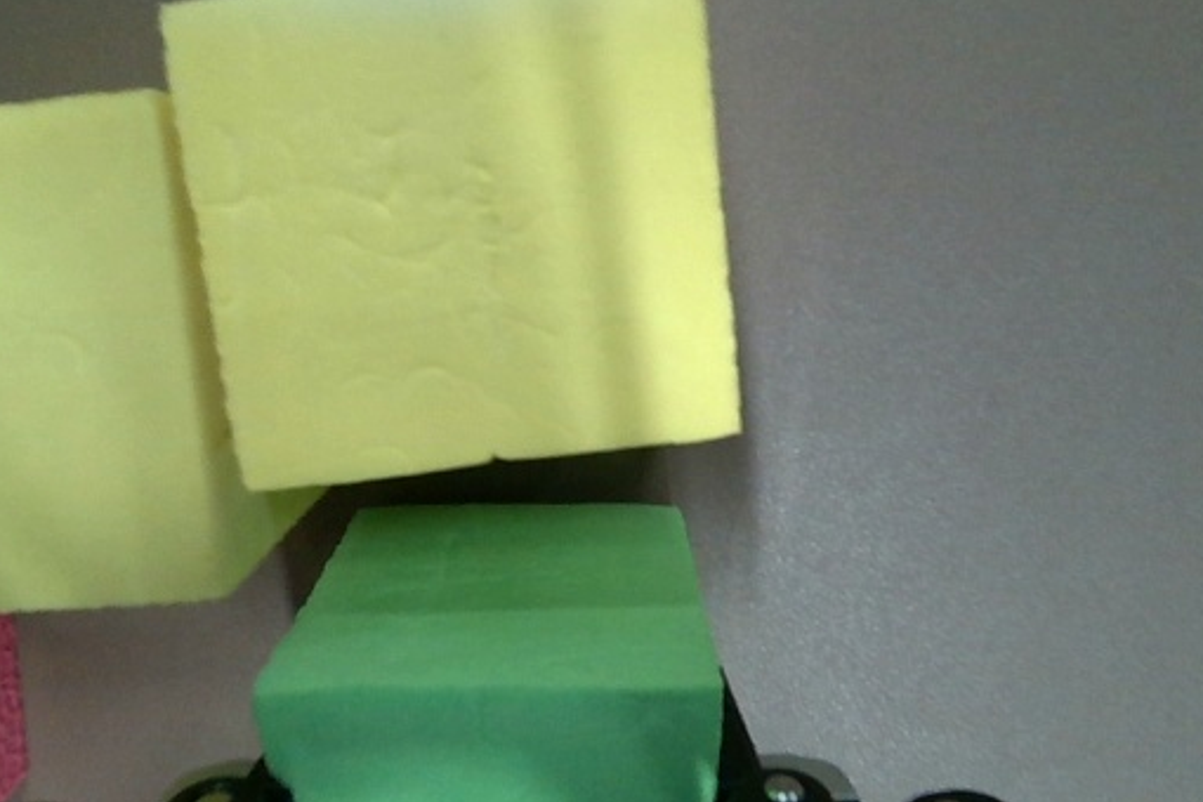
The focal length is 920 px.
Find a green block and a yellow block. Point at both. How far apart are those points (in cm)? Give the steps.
Green block: at (487, 699), depth ≈ 11.0 cm
Yellow block: at (454, 173), depth ≈ 10.8 cm
Difference across the image ≈ 6.3 cm
Depth difference = 11.0 − 10.8 = 0.2 cm
Distance = √(difference across the image² + depth difference²) = √(6.3² + 0.2²) = 6.3 cm
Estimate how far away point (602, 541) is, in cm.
15.3
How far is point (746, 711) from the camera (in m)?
0.182
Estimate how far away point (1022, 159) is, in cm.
16.4
